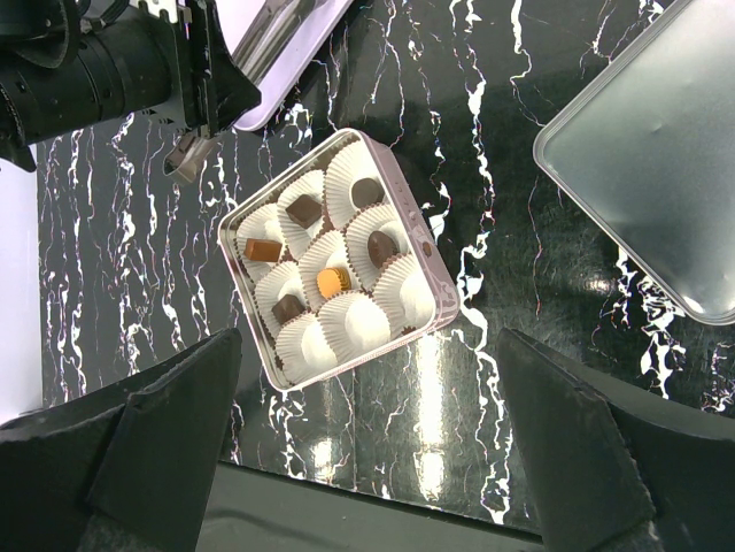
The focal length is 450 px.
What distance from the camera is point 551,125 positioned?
34.8cm

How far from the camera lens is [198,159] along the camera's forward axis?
0.36 m

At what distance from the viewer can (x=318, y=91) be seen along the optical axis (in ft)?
1.49

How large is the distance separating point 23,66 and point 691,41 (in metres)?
0.42

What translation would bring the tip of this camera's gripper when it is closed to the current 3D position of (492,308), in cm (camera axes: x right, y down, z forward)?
(10.1, 0.4, 22.4)

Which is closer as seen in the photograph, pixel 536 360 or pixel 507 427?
pixel 536 360

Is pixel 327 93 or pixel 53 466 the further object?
pixel 327 93

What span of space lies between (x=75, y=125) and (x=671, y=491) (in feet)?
1.12

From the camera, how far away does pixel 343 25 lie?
0.44 meters

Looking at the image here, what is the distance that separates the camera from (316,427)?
0.46 meters

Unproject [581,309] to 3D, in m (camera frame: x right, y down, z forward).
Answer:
(0.160, 0.022, 0.341)

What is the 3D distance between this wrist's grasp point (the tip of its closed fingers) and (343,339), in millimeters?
273

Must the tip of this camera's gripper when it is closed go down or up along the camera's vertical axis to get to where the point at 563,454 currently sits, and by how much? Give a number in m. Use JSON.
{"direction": "down", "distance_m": 0.019}

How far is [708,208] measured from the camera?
0.991 ft

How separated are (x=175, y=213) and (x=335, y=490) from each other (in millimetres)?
378

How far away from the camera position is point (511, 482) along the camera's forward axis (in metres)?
0.37

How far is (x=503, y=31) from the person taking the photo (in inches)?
14.45

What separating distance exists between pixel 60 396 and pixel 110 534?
0.77 metres

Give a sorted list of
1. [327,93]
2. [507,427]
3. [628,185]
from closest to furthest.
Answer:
1. [628,185]
2. [507,427]
3. [327,93]

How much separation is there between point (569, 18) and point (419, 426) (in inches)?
14.01

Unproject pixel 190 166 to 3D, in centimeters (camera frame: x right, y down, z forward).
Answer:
(-14.6, -9.2, 35.8)

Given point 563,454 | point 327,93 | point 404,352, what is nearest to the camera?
point 563,454

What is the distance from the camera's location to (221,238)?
0.45 meters

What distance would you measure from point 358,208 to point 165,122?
0.562 ft

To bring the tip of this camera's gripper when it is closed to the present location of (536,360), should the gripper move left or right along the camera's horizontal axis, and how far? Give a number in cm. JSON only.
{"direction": "right", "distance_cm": 4.3}

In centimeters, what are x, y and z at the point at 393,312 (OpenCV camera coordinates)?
(1.8, 2.7, 38.7)
